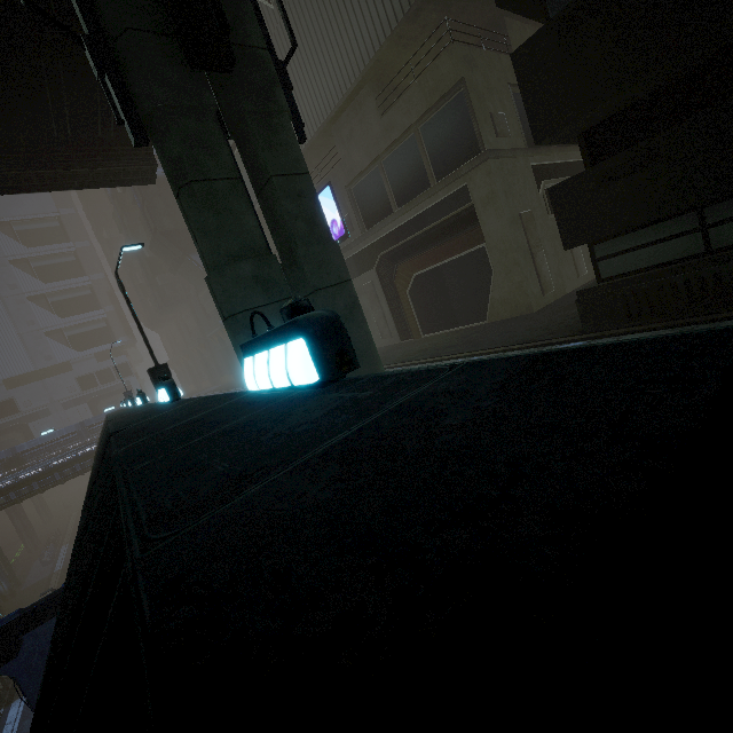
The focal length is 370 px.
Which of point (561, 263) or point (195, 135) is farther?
point (561, 263)

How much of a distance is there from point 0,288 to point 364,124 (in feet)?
226

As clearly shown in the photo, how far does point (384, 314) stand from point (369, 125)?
30.3ft

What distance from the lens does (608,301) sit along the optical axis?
8414mm

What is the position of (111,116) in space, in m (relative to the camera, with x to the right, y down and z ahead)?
(-8.26, -8.11, 11.88)

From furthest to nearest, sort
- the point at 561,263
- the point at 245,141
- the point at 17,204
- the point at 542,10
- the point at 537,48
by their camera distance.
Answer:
1. the point at 17,204
2. the point at 561,263
3. the point at 542,10
4. the point at 537,48
5. the point at 245,141

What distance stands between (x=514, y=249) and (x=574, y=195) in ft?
19.9

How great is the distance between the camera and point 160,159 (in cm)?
494

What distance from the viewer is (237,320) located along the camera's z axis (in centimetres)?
498

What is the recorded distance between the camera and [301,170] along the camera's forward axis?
5.70m

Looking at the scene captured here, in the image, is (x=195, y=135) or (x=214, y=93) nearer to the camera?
(x=195, y=135)

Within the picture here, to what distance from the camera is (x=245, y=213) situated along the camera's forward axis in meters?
5.11

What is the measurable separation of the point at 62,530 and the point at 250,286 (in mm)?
69978

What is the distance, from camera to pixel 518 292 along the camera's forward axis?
14664 millimetres

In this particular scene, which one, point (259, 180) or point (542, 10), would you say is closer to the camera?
point (259, 180)

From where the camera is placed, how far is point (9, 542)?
192ft

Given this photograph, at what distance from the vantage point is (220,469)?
1206 millimetres

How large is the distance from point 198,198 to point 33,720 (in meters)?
4.95

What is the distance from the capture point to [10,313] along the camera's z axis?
188ft

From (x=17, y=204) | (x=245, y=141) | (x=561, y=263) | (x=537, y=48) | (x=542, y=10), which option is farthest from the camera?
(x=17, y=204)

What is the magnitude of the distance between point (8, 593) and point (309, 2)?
55309 millimetres

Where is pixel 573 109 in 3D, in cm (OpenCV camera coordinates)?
(433, -538, 767)

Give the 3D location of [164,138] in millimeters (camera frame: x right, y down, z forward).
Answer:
(-2588, -2925, 4691)
